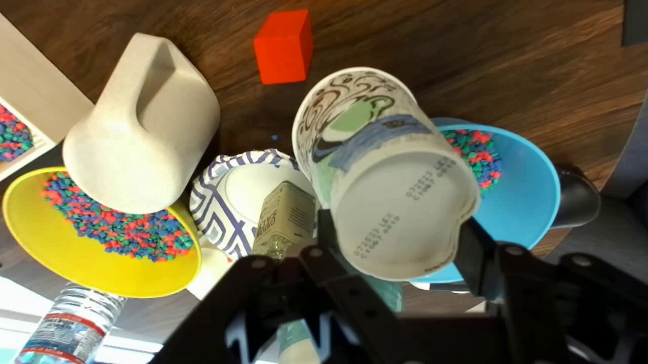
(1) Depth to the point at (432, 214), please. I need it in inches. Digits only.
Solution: 6.1
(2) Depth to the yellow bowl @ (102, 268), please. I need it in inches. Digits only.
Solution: 16.3
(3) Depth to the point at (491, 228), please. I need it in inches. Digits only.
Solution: 13.8
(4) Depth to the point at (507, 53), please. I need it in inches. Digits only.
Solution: 11.2
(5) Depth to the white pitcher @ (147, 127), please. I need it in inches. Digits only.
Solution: 9.5
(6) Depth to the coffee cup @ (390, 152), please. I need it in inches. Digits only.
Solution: 5.6
